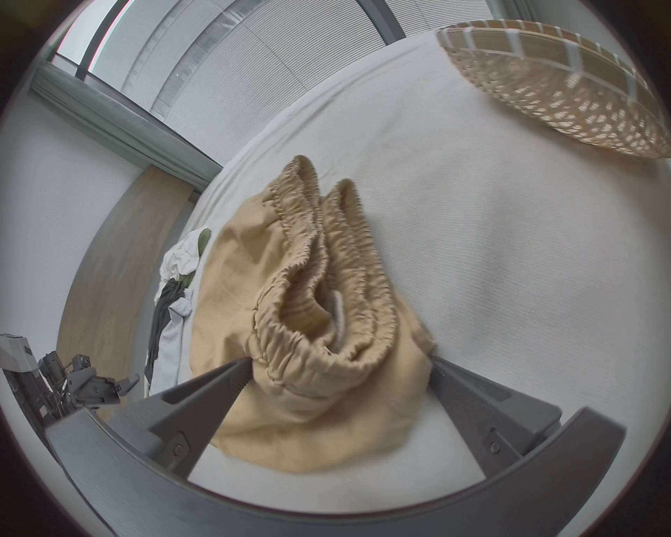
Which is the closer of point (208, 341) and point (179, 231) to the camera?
point (208, 341)

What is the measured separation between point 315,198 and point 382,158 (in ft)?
0.27

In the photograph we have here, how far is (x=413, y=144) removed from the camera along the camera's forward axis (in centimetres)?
12.8

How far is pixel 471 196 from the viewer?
0.09 metres

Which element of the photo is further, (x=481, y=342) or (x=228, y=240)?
(x=228, y=240)

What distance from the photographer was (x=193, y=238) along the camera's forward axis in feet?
1.38

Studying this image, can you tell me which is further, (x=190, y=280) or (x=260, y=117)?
(x=260, y=117)

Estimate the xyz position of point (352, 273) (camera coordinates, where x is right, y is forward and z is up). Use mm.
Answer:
(9, 90, -2)

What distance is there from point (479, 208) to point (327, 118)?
319 millimetres

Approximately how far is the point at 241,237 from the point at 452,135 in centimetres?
19.4

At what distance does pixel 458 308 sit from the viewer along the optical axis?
76 mm

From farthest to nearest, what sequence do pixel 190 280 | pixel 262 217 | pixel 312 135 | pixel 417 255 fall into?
pixel 190 280 > pixel 312 135 > pixel 262 217 > pixel 417 255

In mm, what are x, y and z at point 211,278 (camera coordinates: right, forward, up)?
(-131, 170, -10)

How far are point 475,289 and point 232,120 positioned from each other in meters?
1.40

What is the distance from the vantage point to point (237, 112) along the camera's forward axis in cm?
80.1

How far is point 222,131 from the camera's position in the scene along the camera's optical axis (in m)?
0.87

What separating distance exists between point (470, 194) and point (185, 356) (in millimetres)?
468

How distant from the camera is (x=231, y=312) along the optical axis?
0.488 ft

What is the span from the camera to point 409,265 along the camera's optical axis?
0.10 metres

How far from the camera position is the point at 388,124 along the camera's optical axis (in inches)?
6.32

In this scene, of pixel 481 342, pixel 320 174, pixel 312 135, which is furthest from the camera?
pixel 312 135

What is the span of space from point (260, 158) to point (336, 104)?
23.1 centimetres

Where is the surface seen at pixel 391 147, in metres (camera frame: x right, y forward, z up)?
(0.052, 0.142, 0.111)
